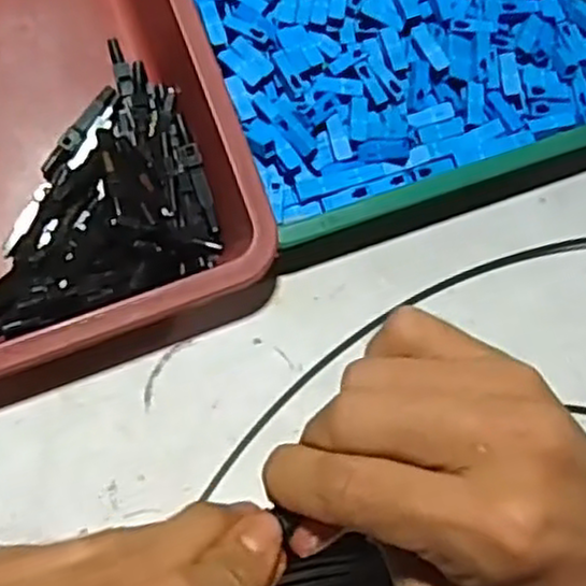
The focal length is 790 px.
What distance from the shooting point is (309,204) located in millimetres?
387

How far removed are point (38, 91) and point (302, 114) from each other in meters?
0.136

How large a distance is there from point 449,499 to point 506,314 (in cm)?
19.5

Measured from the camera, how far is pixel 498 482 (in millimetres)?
200

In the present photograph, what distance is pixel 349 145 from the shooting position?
40.4 centimetres

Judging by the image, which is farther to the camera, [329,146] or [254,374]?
[329,146]

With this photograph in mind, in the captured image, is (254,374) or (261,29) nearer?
(254,374)

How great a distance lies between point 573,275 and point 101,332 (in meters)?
0.228

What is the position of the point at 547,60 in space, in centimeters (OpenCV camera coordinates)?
(13.7, -12.7, 42.8)

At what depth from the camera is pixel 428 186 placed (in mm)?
395

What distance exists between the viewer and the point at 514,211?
416 millimetres

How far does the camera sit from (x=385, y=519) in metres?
0.206

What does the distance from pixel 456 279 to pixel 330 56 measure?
13.5cm

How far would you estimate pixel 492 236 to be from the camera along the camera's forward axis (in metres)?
0.407

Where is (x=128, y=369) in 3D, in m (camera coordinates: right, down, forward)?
(-0.075, 0.034, 0.359)

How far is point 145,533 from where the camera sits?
0.720ft

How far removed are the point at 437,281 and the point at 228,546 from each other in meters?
0.207

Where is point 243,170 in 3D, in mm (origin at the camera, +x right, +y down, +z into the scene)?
(-23, -56, 355)

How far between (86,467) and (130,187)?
130 mm

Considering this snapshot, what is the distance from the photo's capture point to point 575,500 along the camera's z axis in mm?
207
